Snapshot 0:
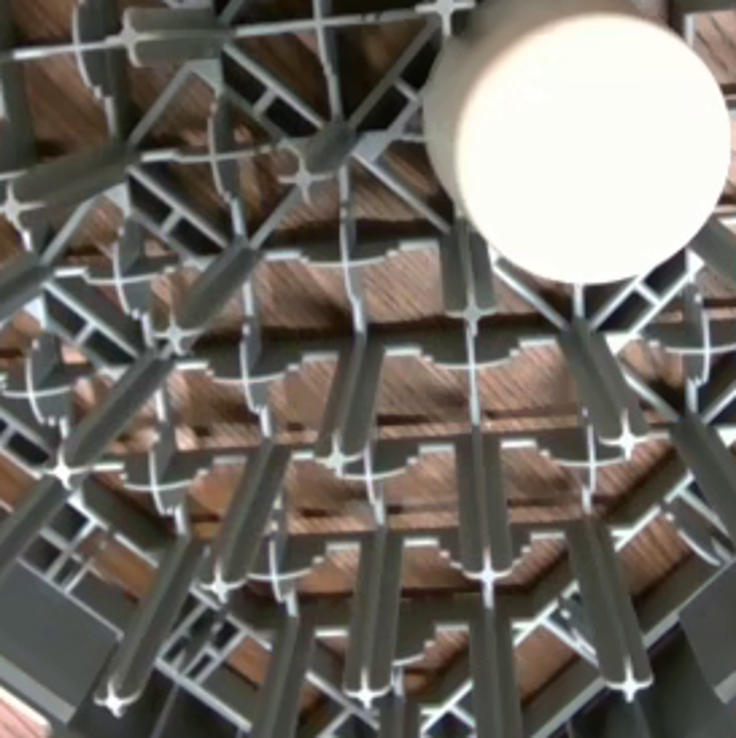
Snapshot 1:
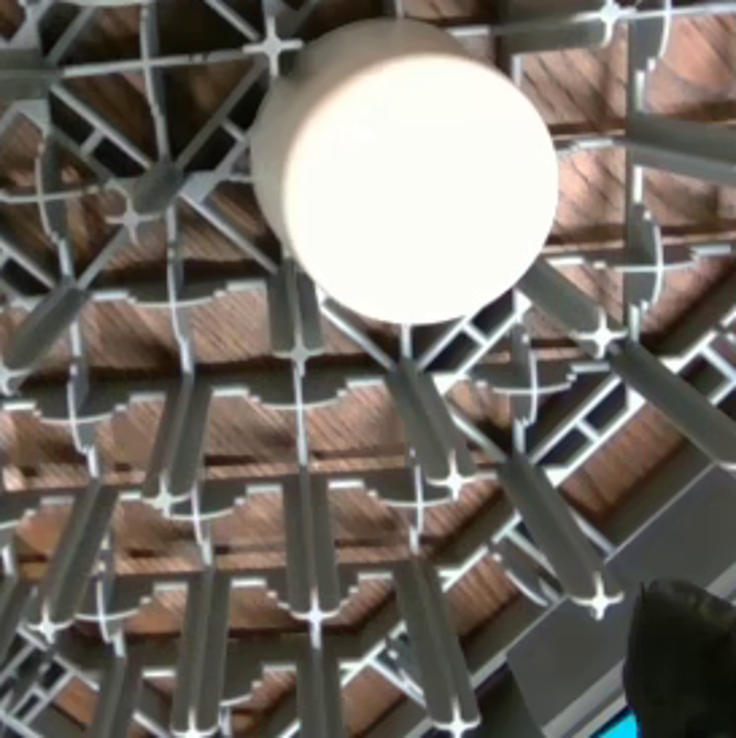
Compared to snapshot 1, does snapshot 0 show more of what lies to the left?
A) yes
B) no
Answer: A
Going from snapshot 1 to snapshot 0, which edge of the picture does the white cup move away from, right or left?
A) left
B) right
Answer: A
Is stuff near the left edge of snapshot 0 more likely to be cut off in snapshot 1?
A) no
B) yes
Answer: B
